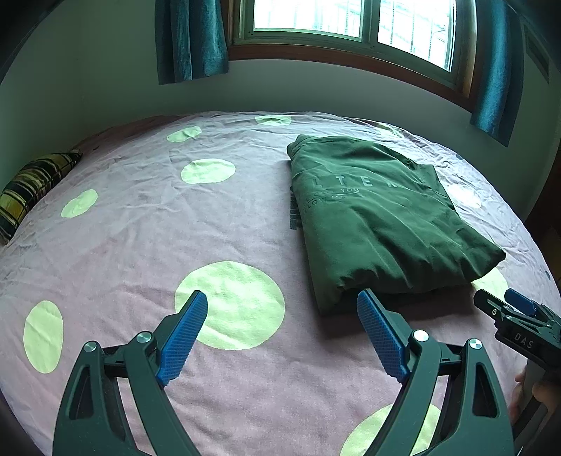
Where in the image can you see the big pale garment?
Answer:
no big pale garment in this image
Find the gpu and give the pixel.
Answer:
gpu not visible
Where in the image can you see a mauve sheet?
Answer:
(140, 228)
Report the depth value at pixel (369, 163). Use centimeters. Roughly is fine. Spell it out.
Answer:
twenty-nine centimetres
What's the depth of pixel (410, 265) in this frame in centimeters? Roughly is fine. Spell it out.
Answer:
seventeen centimetres
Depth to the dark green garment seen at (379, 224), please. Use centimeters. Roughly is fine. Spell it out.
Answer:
nineteen centimetres
